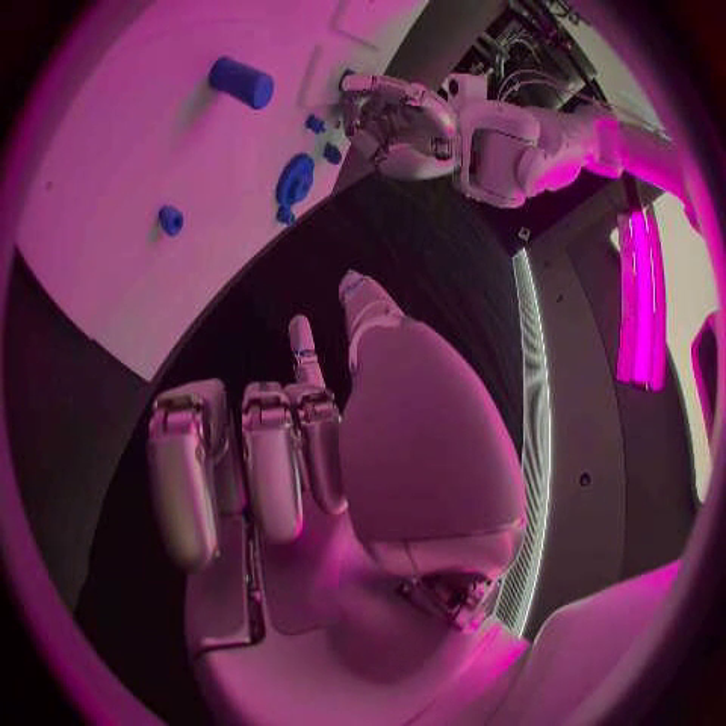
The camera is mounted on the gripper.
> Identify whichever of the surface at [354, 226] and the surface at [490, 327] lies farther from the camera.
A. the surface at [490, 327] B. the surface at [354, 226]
A.
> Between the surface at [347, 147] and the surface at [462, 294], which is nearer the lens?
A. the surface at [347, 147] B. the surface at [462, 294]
A.
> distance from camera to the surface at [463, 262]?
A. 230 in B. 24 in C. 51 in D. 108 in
C.
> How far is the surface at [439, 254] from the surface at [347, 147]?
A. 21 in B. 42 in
B.
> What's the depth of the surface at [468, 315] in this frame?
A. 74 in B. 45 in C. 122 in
B.
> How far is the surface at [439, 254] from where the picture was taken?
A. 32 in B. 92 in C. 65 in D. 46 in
D.
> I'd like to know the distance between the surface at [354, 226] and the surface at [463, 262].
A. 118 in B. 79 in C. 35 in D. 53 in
C.
